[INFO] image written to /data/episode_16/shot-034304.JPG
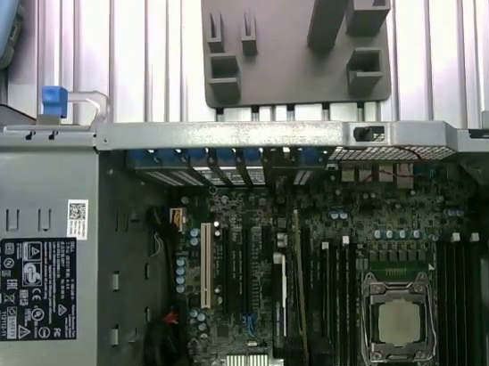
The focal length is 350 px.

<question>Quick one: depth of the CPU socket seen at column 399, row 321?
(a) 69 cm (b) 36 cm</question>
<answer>b</answer>
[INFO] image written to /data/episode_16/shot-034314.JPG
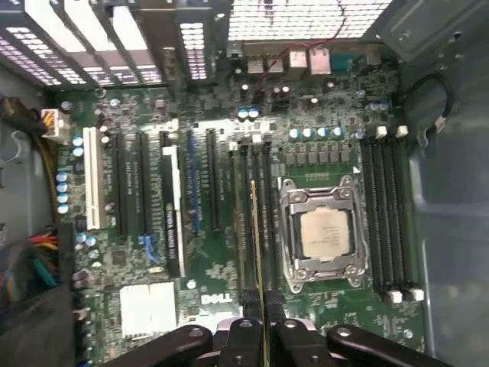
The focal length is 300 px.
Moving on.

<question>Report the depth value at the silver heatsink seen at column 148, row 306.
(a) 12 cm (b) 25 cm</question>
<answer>b</answer>
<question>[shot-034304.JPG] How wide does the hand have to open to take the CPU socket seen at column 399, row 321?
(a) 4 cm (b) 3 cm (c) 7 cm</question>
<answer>c</answer>
